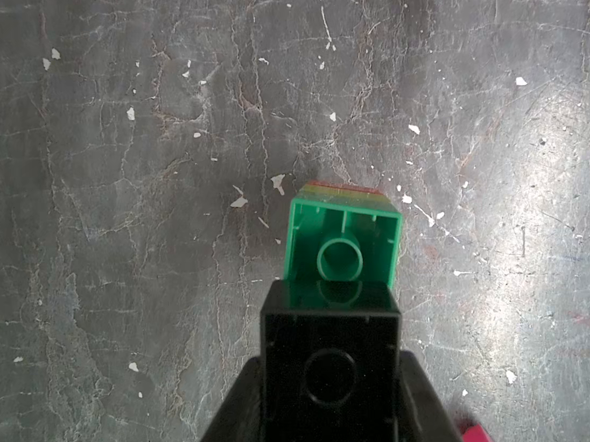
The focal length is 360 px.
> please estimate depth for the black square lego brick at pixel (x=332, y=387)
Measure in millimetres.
It's about 79 mm away.
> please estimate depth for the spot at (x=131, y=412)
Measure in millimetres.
It's about 239 mm away.
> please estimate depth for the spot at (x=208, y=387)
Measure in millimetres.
It's about 230 mm away.
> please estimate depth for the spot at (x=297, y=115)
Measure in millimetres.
It's about 195 mm away.
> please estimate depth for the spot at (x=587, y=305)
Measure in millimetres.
It's about 193 mm away.
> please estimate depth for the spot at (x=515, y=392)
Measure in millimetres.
It's about 207 mm away.
